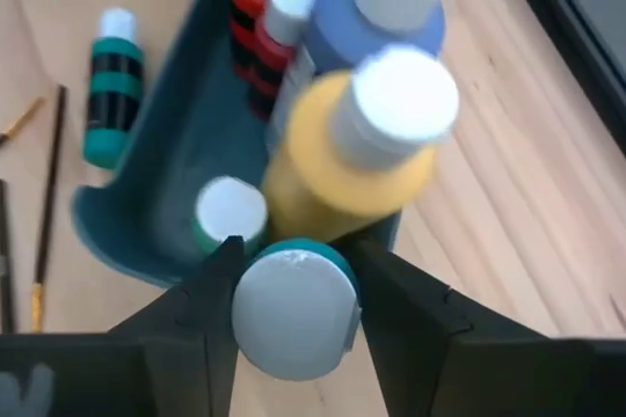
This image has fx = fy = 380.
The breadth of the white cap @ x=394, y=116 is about 3 centimeters.
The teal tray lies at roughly 26 centimeters from the camera.
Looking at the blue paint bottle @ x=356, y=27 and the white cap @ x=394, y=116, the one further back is the blue paint bottle.
